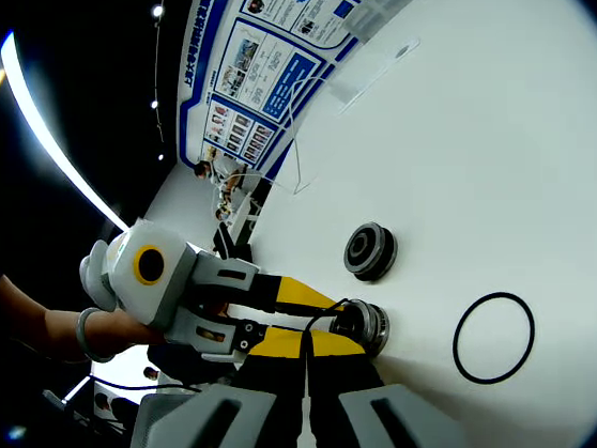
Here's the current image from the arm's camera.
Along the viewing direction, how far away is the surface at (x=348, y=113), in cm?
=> Roughly 43.4 cm
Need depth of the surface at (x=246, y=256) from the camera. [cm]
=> Roughly 61.7 cm
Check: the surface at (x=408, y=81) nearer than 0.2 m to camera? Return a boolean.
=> False
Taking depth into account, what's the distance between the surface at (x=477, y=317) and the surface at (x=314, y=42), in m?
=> Roughly 2.330 m
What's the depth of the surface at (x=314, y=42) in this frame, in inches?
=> Roughly 63.5 in
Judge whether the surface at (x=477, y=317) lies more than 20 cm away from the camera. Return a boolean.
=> False
